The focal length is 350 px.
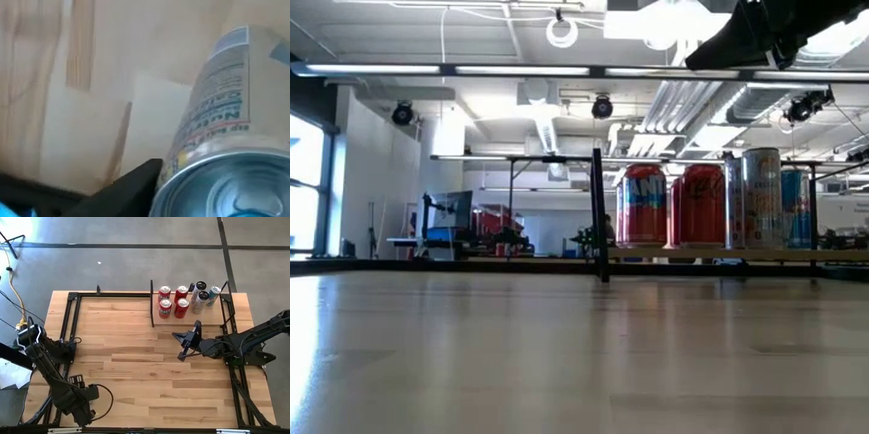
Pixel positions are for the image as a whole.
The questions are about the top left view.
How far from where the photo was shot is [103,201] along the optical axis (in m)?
0.077

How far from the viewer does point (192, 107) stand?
0.107 m

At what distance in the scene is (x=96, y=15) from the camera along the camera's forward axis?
20.8 cm

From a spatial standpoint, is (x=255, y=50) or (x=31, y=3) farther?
(x=31, y=3)

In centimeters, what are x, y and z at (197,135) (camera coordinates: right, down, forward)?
(1.3, 0.7, 8.3)

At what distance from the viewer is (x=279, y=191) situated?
0.242 feet

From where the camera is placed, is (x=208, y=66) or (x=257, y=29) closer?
(x=208, y=66)

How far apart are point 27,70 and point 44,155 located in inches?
2.43

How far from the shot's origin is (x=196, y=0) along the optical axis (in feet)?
0.621

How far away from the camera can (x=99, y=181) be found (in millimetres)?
257

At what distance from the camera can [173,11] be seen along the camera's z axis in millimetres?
195

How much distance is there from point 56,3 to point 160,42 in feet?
0.204

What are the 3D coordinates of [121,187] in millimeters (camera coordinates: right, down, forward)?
(-5, 19, 85)

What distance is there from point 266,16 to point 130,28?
7.7 centimetres

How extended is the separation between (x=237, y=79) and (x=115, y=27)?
117 mm

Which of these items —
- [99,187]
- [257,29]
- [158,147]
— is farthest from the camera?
[99,187]

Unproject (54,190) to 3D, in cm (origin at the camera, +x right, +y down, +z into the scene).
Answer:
(-6.3, 6.0, 26.5)

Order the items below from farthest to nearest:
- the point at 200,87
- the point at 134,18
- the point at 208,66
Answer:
the point at 134,18 > the point at 208,66 > the point at 200,87

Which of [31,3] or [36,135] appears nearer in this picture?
[31,3]

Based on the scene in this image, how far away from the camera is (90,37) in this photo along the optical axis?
21.4cm

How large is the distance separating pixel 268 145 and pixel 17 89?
20.2 centimetres

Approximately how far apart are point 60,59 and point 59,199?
0.102 m

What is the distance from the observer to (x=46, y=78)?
0.233 m
